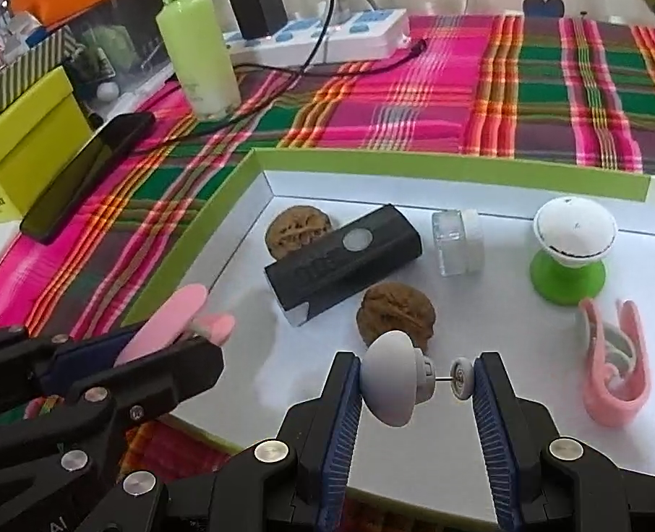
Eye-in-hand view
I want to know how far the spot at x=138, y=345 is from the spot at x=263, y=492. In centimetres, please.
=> About 8.8 cm.
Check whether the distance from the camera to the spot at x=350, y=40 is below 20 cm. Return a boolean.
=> False
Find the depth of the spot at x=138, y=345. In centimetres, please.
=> About 14.1 cm.
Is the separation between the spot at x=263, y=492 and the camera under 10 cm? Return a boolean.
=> True
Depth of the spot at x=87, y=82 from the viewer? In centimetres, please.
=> About 52.7 cm.
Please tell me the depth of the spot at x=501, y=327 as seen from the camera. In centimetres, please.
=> About 16.5 cm.
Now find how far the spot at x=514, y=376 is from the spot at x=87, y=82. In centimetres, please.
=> About 63.4 cm.
